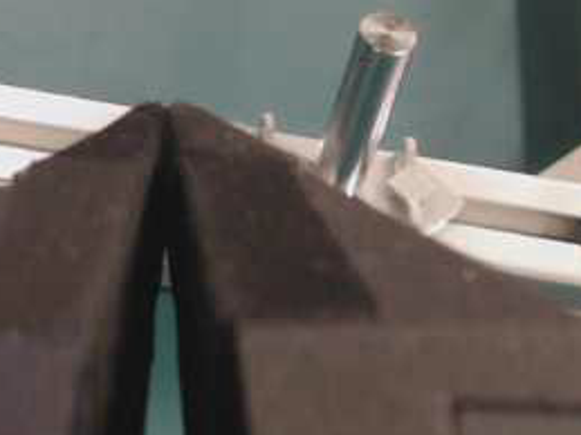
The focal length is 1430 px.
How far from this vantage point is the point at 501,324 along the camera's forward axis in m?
0.086

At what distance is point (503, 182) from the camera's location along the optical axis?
35.0 cm

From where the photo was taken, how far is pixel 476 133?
39.8 cm

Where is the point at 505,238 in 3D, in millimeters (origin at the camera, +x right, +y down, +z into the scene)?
(50, 5, 344)

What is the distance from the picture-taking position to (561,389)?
0.081 m

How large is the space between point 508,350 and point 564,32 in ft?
1.179

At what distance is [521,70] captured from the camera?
41.6 cm

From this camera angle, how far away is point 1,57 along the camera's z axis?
1.248 ft

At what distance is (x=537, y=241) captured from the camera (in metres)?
0.344

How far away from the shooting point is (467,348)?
0.083 m

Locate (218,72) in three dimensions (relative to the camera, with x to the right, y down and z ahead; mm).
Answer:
(-20, -40, 393)

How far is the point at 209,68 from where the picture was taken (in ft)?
1.290

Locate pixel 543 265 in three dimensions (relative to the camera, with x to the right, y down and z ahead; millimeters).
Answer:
(58, 11, 339)
